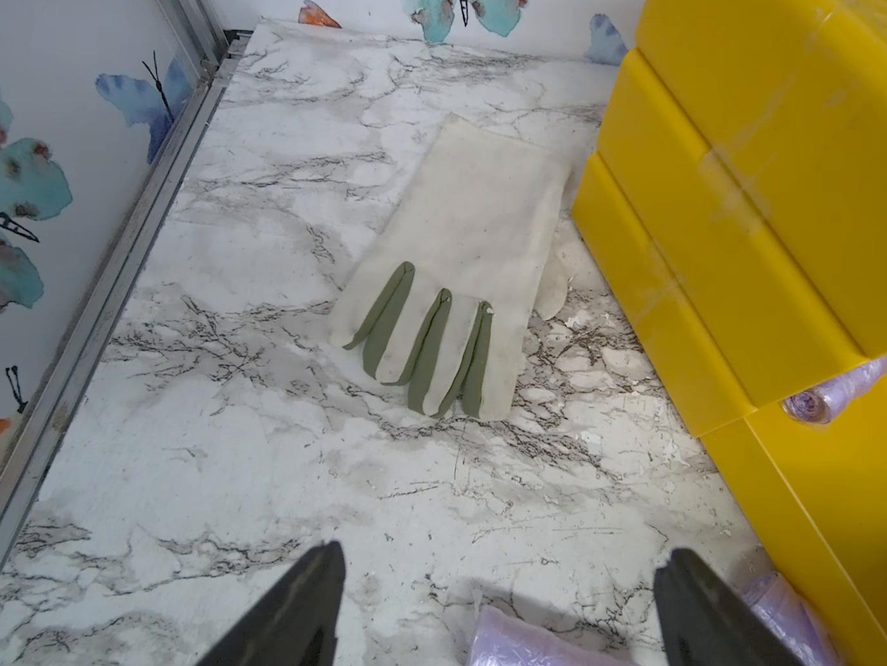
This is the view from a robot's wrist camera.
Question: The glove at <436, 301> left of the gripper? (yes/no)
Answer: Yes.

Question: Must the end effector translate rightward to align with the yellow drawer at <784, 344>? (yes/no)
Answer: Yes.

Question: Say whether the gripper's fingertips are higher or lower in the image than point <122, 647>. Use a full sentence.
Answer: The gripper's fingertips are higher in the image.

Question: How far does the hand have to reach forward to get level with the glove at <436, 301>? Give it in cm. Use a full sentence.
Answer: The along-axis distance from the fingertips to the glove at <436, 301> works out to 24.1 centimeters.

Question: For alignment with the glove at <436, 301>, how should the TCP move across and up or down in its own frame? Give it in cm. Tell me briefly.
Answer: Go 4.6 centimeters to the left and 5.2 centimeters down.

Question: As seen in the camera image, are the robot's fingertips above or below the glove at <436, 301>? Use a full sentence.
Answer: The robot's fingertips appear below the glove at <436, 301> in the camera image.

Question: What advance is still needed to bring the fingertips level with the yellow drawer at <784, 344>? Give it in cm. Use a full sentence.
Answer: Counting only the direction the gripper points, the yellow drawer at <784, 344> is ahead of the jaw tips by 12.2 centimeters.

